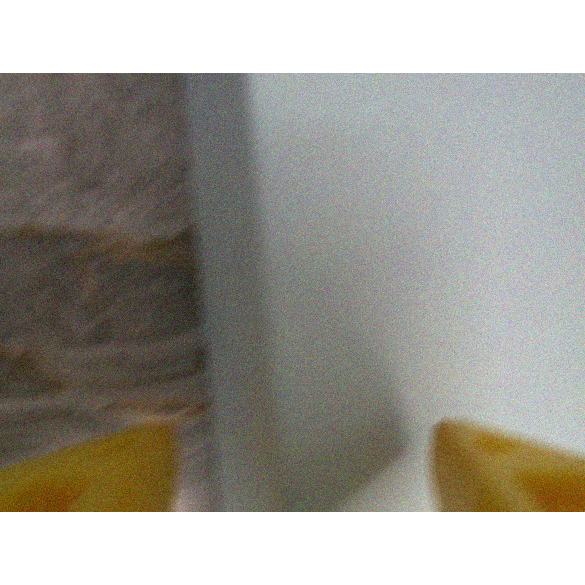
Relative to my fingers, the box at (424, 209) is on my right.
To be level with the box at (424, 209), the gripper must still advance 2 cm.
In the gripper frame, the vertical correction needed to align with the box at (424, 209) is 4 cm up.
